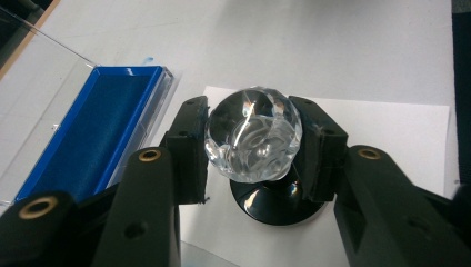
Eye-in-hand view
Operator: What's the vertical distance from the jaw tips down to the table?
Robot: The tips are 4.2 cm up.
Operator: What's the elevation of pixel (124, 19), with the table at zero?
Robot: It's 0.0 cm up.
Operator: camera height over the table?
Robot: It's 13.2 cm up.
